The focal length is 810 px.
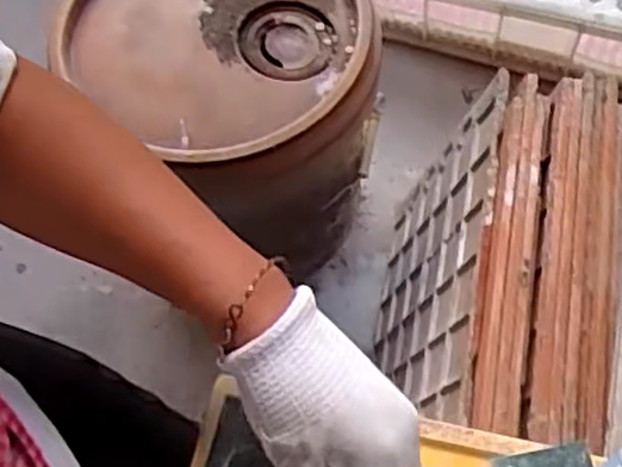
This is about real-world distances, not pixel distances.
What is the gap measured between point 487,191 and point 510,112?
6.8 centimetres

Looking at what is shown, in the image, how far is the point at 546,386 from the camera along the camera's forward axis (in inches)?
23.31

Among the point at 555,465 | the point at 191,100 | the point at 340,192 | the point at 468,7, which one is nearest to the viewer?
the point at 555,465

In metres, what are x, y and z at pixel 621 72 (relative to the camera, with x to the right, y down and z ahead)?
(0.383, -0.199, 0.986)

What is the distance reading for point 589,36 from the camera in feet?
3.073

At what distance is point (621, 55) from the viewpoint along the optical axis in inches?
37.97

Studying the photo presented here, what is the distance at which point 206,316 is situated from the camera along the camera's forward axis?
14.72 inches

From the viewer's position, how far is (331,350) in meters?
0.378

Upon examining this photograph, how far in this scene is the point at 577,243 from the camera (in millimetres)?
618

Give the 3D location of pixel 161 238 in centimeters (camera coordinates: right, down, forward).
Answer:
(-7.0, 0.2, 38.5)

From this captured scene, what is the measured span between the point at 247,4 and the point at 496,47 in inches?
16.69

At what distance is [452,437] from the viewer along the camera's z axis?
433 mm

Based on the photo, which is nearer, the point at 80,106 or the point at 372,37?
the point at 80,106

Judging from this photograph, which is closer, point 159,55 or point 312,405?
point 312,405

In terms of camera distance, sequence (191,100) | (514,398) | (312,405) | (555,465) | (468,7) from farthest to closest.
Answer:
(468,7), (191,100), (514,398), (555,465), (312,405)

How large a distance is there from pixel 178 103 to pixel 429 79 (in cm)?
49.8

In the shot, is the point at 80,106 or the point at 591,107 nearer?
the point at 80,106

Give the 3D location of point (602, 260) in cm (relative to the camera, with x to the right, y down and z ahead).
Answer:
(22.3, 2.1, 61.8)

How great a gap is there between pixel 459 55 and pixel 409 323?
0.426m

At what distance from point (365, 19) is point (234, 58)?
122mm

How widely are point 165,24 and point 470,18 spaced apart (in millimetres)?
424

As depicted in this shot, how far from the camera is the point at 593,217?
2.030ft

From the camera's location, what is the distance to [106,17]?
0.713 meters
